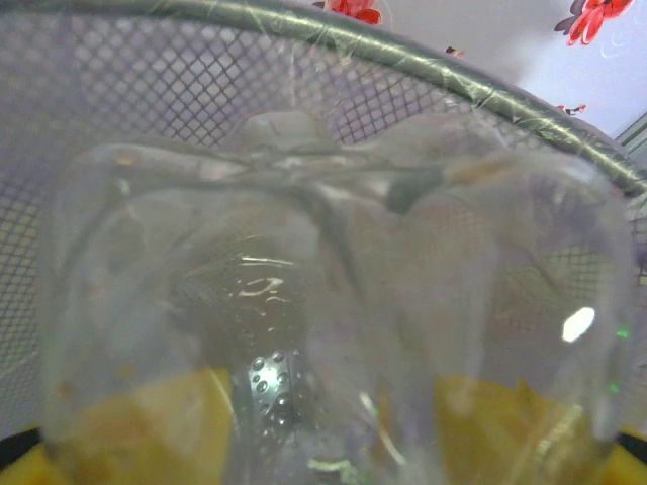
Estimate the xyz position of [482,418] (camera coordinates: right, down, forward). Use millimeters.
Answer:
(27, 30, 68)

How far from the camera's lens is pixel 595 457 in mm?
57

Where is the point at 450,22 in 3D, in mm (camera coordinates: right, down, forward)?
(152, -263, 472)

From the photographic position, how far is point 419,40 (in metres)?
0.48

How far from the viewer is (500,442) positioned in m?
0.06

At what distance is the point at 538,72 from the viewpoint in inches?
22.05

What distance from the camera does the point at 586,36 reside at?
1.729ft

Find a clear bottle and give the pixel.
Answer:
(324,303)

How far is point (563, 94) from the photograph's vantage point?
60.5cm

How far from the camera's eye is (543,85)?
0.58 metres

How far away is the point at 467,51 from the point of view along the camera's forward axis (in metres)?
0.51
